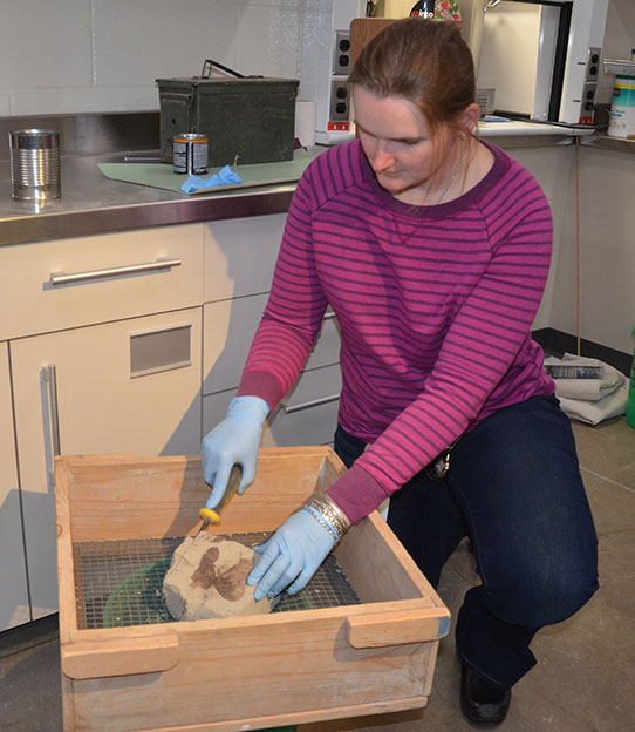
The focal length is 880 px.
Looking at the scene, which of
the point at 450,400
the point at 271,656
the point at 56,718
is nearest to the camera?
the point at 271,656

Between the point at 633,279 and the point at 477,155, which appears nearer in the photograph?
the point at 477,155

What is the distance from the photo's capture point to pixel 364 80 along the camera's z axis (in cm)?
113

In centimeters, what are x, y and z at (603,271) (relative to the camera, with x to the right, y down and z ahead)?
(99, -33, 304)

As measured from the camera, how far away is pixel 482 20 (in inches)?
103

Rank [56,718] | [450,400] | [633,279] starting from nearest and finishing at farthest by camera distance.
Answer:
1. [450,400]
2. [56,718]
3. [633,279]

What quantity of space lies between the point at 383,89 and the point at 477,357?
0.39 metres

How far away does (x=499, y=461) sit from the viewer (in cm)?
138

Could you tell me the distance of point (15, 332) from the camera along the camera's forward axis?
1458 millimetres

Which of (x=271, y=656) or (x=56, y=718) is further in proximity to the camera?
(x=56, y=718)

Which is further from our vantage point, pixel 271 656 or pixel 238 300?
pixel 238 300

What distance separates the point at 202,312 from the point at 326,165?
1.50 ft

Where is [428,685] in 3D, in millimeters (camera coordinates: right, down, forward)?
(132, 381, 1046)

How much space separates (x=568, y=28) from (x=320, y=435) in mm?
1734

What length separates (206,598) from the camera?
1.07 meters

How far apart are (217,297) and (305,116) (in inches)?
32.4

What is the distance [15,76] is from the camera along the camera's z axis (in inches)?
76.8

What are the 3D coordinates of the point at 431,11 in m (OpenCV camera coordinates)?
(0.31, -0.97, 2.39)

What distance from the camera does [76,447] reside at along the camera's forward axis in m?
1.62

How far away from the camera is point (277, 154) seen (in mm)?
2092

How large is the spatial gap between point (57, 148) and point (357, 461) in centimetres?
86

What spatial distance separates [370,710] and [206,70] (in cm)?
173

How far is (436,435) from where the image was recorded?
1232mm
